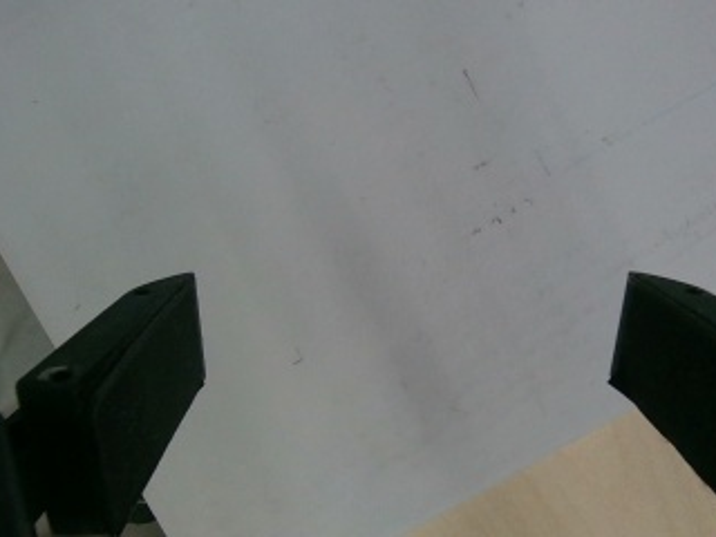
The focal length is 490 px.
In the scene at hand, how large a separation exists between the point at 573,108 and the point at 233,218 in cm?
17.1

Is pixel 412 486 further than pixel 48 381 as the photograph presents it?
Yes

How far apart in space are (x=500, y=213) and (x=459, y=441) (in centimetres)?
11.3

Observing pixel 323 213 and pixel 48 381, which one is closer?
pixel 48 381

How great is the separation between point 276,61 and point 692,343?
0.21 metres

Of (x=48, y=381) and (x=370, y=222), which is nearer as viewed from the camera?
(x=48, y=381)

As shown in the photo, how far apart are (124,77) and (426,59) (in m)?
0.14

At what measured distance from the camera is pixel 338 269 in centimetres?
23.2

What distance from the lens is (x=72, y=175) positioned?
228mm

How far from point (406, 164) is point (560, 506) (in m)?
0.19

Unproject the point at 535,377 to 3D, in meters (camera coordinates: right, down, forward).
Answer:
(0.087, 0.053, 0.236)

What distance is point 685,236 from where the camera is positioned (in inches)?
9.27

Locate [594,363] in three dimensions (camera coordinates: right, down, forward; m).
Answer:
(0.116, 0.047, 0.236)

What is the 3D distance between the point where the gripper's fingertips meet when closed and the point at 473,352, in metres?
0.14

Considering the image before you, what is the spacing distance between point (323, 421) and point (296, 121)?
0.471 ft

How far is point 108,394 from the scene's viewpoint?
64 millimetres

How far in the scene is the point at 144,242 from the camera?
0.752ft

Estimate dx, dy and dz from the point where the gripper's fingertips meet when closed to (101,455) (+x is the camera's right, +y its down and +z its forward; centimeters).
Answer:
(-4.3, 1.6, -4.9)

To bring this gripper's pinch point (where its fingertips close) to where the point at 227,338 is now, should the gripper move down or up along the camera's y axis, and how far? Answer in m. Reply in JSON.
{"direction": "down", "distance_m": 0.025}

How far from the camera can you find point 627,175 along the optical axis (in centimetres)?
23.4

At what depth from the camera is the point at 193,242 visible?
0.23m

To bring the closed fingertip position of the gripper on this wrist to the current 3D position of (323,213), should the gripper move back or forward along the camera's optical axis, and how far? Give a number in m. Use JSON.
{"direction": "forward", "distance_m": 0.118}

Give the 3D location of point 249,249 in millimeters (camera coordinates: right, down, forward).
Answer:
(-51, -9, 230)

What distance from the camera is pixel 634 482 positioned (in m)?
0.24

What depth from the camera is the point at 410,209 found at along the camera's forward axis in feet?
0.76
